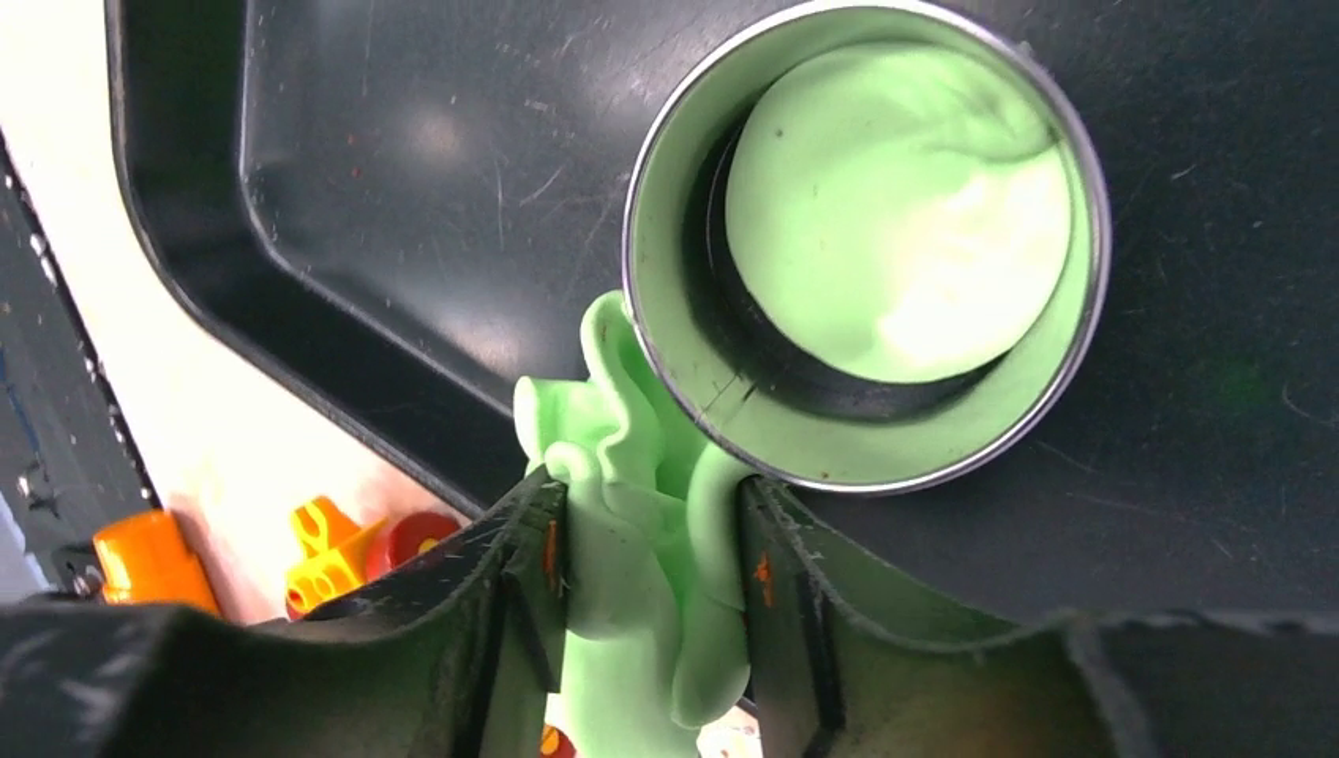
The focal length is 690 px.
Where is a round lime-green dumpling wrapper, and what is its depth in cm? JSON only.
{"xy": [899, 204], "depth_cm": 10.7}
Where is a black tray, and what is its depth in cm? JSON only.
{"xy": [378, 149], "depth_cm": 16.8}
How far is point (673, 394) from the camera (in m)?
0.114
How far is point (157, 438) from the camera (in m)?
0.260
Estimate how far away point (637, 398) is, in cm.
12.9
